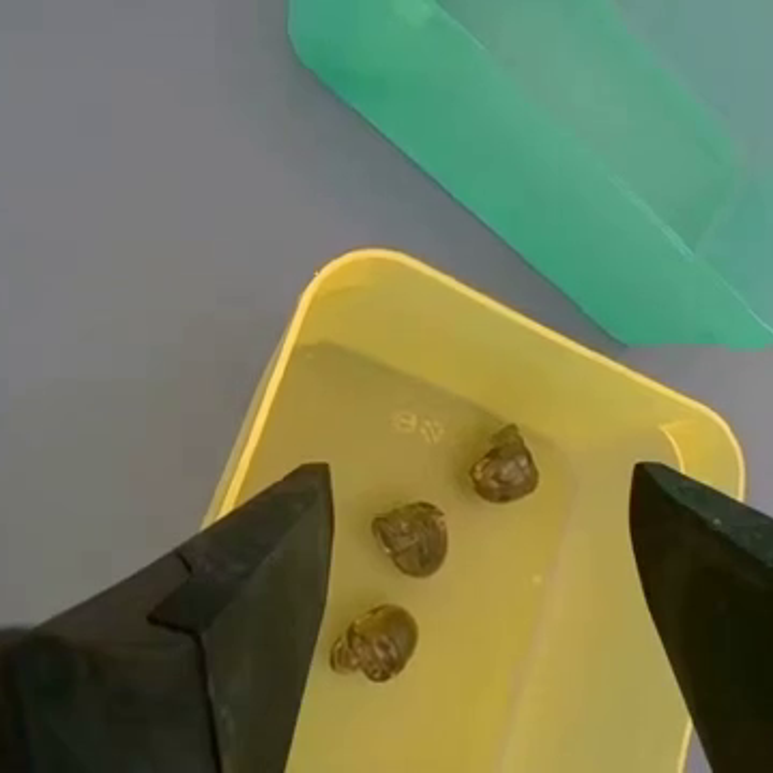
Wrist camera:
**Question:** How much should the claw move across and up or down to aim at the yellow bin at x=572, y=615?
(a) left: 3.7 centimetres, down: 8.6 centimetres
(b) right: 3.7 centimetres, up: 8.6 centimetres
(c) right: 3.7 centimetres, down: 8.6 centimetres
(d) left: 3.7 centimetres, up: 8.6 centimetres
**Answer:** (c)

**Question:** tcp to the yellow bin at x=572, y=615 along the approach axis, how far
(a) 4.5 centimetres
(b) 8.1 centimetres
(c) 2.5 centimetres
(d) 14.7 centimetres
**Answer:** (b)

